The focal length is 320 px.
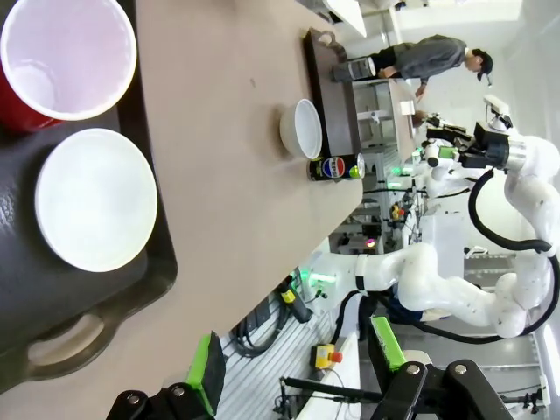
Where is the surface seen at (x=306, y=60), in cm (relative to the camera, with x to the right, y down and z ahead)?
(6.4, -36.5, 69.2)

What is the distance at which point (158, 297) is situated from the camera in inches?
11.83

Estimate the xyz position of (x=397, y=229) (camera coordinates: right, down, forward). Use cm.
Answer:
(98.2, 12.3, 252.5)

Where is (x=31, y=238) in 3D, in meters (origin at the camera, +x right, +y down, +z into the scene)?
(-0.210, 0.020, 0.209)

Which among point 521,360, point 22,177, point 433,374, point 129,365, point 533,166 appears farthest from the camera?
point 521,360

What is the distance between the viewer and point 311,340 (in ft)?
3.34

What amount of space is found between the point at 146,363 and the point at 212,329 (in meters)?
0.11

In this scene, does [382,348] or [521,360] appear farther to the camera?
[521,360]

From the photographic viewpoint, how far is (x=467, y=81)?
12.701 feet

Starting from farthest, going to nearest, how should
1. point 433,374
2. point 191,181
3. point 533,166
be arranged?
point 533,166, point 191,181, point 433,374

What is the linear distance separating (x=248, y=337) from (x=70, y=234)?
0.55m

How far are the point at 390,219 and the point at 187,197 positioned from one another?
2.26m

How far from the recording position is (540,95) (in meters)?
2.84

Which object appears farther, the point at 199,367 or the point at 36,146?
the point at 36,146

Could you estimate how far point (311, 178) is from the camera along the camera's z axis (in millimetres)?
690

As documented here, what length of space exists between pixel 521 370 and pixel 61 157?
436.7 cm

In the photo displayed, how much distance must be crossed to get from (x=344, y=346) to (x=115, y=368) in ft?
3.38

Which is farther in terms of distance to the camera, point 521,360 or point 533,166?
point 521,360

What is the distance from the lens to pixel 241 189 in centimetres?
47.5

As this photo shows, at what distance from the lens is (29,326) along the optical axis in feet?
0.65

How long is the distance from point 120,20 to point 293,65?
20.32 inches

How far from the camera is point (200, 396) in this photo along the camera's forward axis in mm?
88

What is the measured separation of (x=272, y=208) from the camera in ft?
1.81
